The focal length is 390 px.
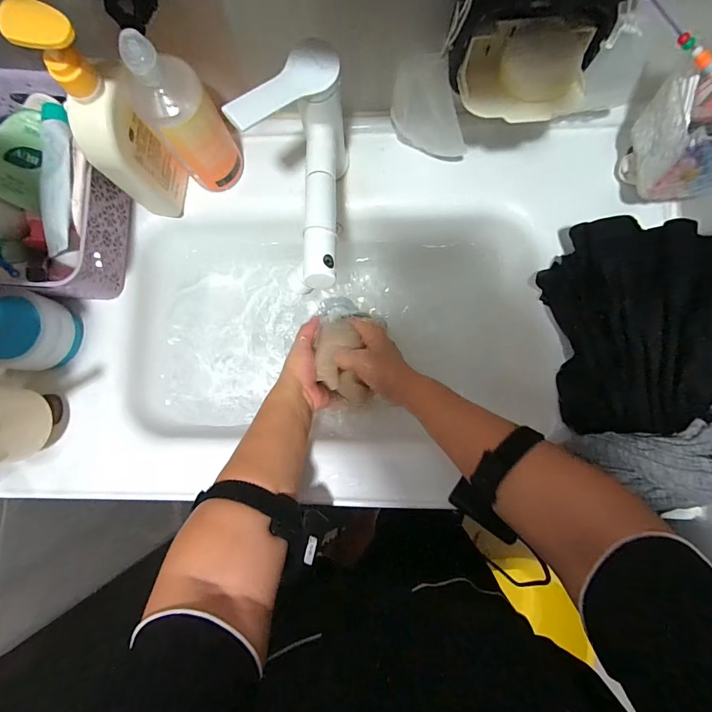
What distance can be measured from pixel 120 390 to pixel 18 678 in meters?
0.39

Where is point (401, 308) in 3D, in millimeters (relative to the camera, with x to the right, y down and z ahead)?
(64, -67, 570)

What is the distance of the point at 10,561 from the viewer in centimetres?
47.7

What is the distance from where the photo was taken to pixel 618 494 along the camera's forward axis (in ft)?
0.96

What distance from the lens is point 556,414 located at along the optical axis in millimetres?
461

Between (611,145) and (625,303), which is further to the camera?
(611,145)

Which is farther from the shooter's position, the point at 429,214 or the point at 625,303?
the point at 429,214

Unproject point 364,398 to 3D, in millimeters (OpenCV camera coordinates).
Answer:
(8, 54, 495)

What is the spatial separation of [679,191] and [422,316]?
0.994 ft

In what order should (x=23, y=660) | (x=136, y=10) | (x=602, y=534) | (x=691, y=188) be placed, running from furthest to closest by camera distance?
1. (x=23, y=660)
2. (x=691, y=188)
3. (x=136, y=10)
4. (x=602, y=534)

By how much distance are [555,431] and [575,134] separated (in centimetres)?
36.2

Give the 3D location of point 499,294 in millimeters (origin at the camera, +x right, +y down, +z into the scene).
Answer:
(184, -79, 517)

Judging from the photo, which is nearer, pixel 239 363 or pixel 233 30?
pixel 233 30

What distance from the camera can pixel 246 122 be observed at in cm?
30.8

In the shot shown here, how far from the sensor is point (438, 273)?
551 mm

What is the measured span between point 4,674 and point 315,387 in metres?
0.54

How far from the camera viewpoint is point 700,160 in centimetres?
38.4

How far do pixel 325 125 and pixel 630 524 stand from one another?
1.351 feet

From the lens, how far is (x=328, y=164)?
38.4 cm

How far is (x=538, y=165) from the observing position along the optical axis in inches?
19.62

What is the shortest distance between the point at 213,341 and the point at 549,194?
493 mm

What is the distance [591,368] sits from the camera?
425 millimetres

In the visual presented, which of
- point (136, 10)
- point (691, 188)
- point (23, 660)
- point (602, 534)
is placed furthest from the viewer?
point (23, 660)
